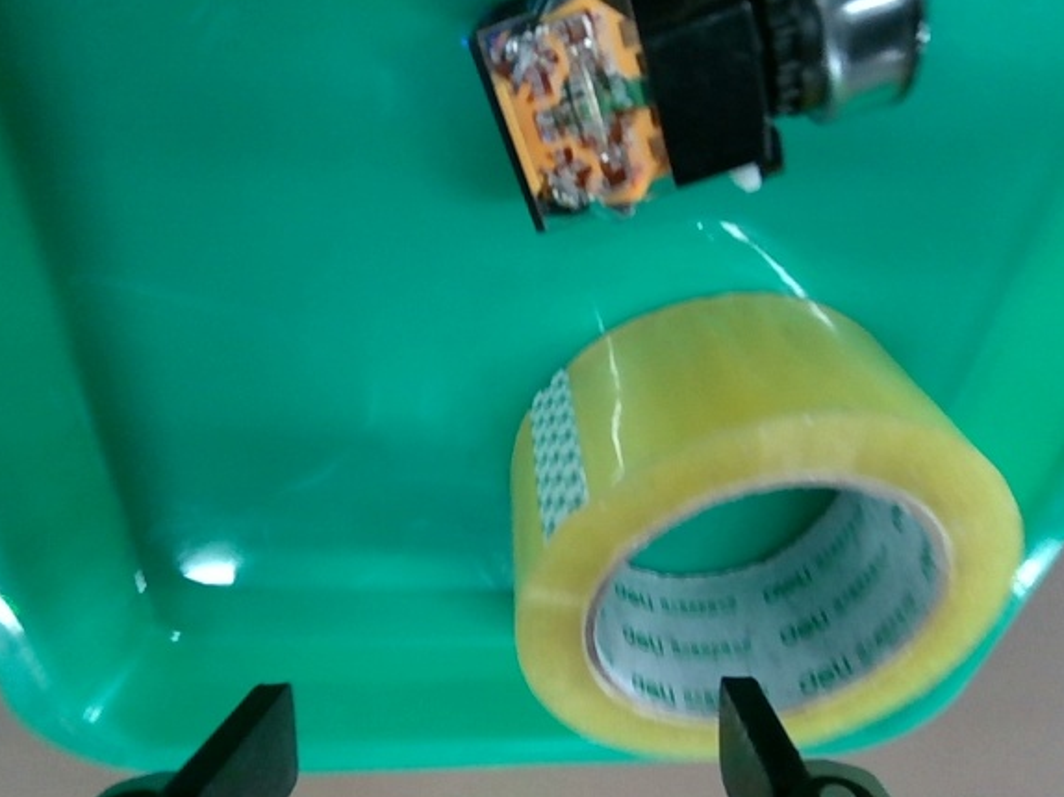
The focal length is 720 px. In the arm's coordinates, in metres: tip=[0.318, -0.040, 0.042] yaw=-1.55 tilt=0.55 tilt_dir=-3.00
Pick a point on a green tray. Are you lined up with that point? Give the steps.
Green tray: pixel (267, 312)
Spot straight below the gripper: (505, 544)
Offset right in the picture ≈ -0.047 m
Offset up in the picture ≈ 0.076 m
Picture right, in the arm's axes = (cos(yaw), sin(yaw)) = (cos(-1.55), sin(-1.55)) = (0.021, -1.000)
Picture up, in the arm's axes = (-sin(yaw), cos(yaw)) = (1.000, 0.021)
Move = offset right × picture right + offset up × picture up = -0.047 × (0.021, -1.000) + 0.076 × (1.000, 0.021) = (0.075, 0.049) m
New position = tip + move = (0.318, -0.040) + (0.075, 0.049) = (0.393, 0.009) m
Distance to move = √(0.075² + 0.049²) = 0.090 m
Lined up (within 0.02 m)? 0.090 ≥ 0.02, so no
